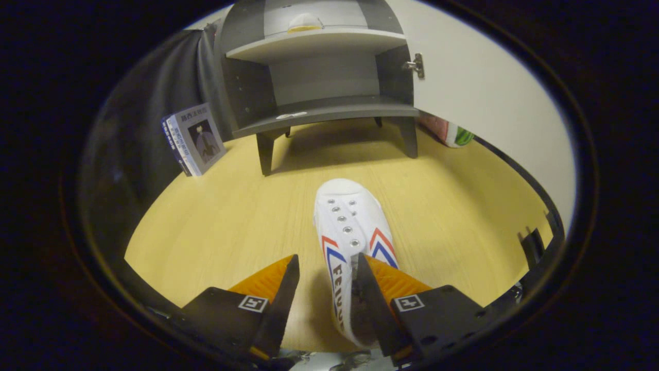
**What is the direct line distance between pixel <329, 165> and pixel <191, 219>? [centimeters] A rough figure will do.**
about 33 cm

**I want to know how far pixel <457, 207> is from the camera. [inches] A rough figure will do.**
about 8 in

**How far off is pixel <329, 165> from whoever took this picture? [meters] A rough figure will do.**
about 0.34 m

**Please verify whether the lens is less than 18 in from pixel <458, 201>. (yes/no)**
yes

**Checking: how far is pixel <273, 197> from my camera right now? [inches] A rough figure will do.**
about 11 in

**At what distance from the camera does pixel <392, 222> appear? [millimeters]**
about 210 mm

